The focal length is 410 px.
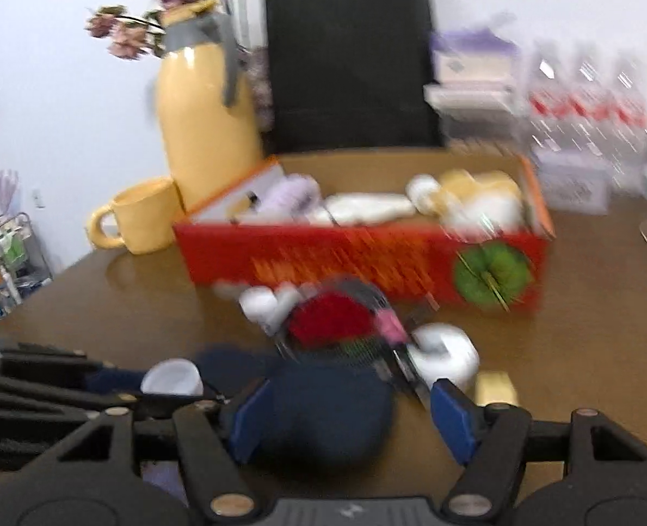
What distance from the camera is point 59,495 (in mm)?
49

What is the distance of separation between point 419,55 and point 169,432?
51.2 cm

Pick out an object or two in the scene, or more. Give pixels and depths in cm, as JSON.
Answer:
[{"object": "black paper bag", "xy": [352, 62], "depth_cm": 51.4}, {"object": "dark blue pouch", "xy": [331, 410], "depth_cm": 20.2}, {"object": "red box", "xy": [363, 258], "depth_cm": 30.5}, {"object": "yellow mug", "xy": [143, 220], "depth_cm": 49.0}]

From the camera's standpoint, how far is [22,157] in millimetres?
1304

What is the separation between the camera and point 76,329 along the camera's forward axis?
1.197 ft

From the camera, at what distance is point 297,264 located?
0.334 metres

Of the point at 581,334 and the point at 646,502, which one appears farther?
the point at 581,334

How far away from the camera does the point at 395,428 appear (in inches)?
8.34

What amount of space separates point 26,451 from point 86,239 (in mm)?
1449

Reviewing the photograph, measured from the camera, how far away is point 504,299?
0.277m

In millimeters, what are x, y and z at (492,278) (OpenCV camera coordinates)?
(121, 10, 273)

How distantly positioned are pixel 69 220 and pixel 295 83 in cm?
117.1

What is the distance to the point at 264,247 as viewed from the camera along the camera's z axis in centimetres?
33.8

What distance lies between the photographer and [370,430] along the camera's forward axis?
0.188m

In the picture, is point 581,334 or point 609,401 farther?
point 581,334

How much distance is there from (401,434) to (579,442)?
0.515 ft

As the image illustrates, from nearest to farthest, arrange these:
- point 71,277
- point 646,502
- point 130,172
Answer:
point 646,502, point 71,277, point 130,172

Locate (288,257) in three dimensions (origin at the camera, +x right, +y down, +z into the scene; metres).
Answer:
(-0.029, -0.005, 0.333)
